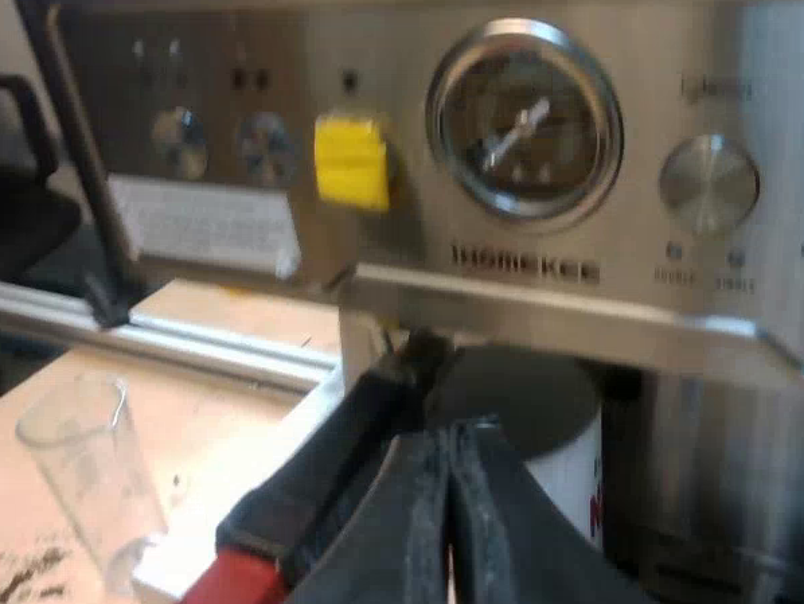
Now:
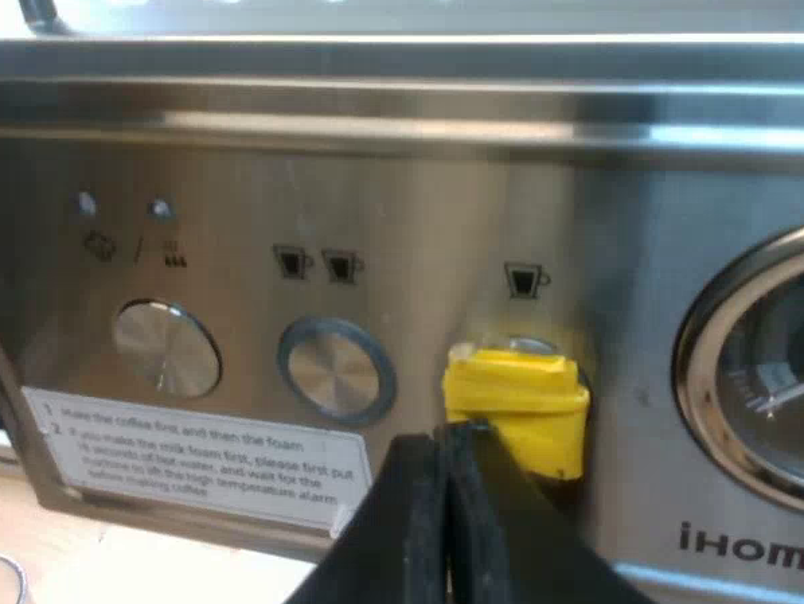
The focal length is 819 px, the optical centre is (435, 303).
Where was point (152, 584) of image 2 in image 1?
[266, 428]
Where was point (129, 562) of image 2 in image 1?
[251, 413]
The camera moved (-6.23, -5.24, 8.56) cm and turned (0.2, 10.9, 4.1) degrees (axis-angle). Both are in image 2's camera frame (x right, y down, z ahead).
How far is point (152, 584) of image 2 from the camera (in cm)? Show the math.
Same point in image 1: (266, 428)
Lens distortion: small
Without the rotation = (266, 428) rotated by (-0.2, -10.9, -4.1) degrees = (105, 457)
Parallax in y = 457 − 584 = -127 px
Pixels from centre = 457 − 303 = 154 px
Depth = (focal length × move down − pixels from centre × move ahead) / parallax = (819 × (-5.24) − 154 × 8.56) / (-127) = (-4291.56 − 1318.24) / (-127) = -5609.8 / (-127) = 44.2 cm
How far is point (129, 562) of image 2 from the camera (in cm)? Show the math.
Same point in image 1: (251, 413)
Lens distortion: small
Without the rotation = (251, 413) rotated by (-0.2, -10.9, -4.1) degrees = (87, 443)
Parallax in y = 443 − 562 = -119 px
Pixels from centre = 443 − 303 = 140 px
Depth = (focal length × move down − pixels from centre × move ahead) / parallax = (819 × (-5.24) − 140 × 8.56) / (-119) = (-4291.56 − 1198.4) / (-119) = -5489.96 / (-119) = 46.1 cm
